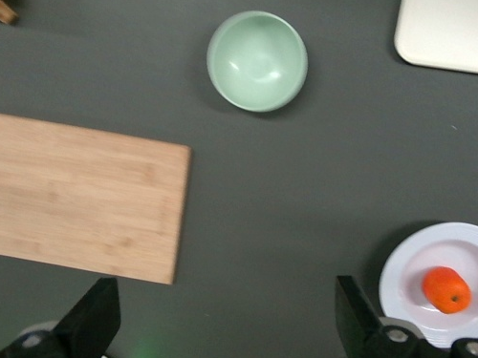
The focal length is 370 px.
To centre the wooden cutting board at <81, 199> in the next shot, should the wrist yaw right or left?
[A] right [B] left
B
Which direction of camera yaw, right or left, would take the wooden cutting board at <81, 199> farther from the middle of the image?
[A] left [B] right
B
